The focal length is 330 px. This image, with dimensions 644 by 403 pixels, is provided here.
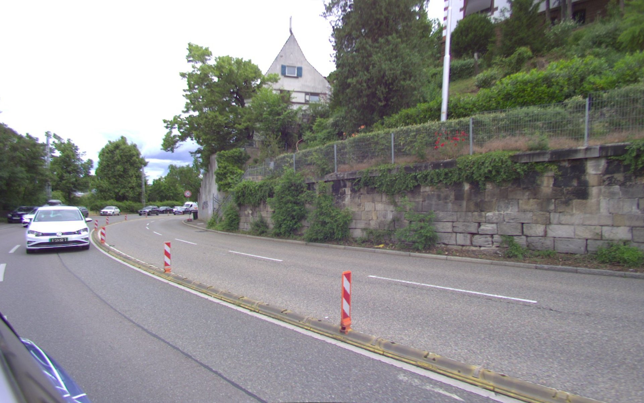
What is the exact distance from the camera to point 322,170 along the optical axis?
13041mm

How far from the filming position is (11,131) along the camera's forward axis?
92.7 ft

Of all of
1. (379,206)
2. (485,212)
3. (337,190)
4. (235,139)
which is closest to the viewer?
(485,212)

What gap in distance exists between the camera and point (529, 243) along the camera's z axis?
27.4ft

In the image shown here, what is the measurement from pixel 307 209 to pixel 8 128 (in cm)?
3119

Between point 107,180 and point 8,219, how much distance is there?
35847mm

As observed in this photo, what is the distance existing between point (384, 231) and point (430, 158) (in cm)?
271

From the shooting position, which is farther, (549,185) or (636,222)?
(549,185)

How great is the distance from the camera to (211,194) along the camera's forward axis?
28.0 metres

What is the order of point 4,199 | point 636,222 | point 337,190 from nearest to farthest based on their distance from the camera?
point 636,222 → point 337,190 → point 4,199

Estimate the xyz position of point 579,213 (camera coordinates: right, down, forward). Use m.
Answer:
(6.02, 0.29, 7.66)

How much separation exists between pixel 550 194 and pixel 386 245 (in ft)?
15.5

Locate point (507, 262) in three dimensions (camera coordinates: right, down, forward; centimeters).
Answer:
(471, 149, 828)

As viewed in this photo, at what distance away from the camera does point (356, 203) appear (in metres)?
12.1

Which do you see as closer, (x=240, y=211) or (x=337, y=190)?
(x=337, y=190)

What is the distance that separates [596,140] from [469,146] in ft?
9.38

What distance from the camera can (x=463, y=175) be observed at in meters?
9.30

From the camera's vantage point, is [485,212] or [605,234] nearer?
[605,234]

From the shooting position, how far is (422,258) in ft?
32.0

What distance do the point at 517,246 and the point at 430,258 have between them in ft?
7.17

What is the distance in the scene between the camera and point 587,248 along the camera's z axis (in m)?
7.57

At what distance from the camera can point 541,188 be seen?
322 inches

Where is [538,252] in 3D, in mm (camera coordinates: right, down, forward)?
(5438, 1239, 8225)
